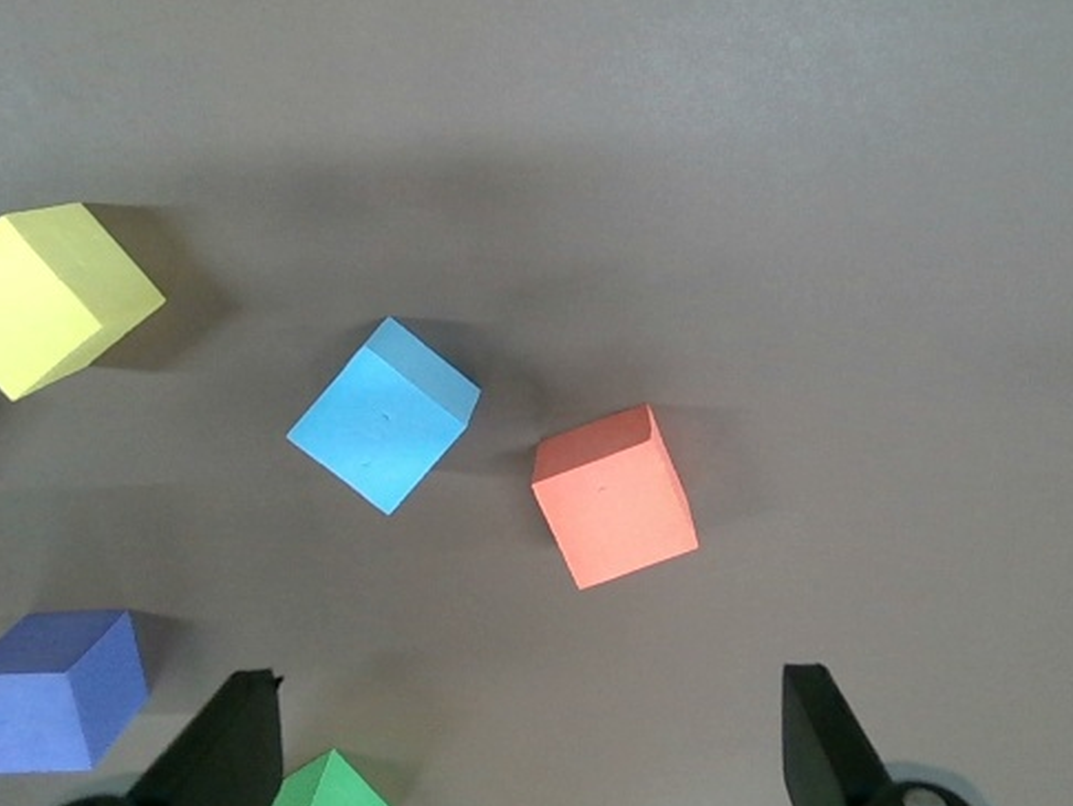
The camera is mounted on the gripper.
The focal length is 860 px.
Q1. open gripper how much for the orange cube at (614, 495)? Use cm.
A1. 6.6 centimetres

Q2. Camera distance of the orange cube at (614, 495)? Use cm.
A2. Looks like 40.5 centimetres.

